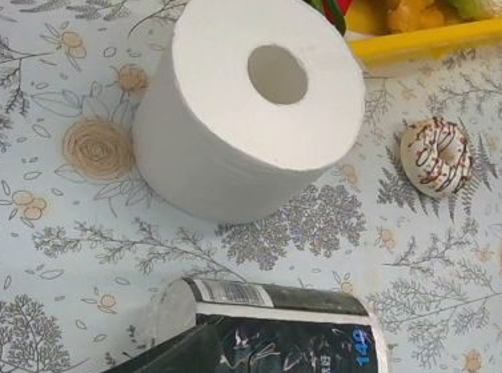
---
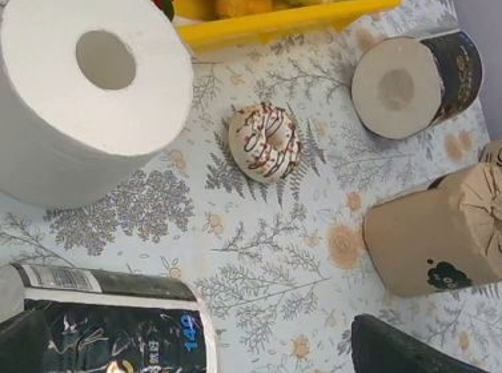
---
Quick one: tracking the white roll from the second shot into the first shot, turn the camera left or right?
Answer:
right
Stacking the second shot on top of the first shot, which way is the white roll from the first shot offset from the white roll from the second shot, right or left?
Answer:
right
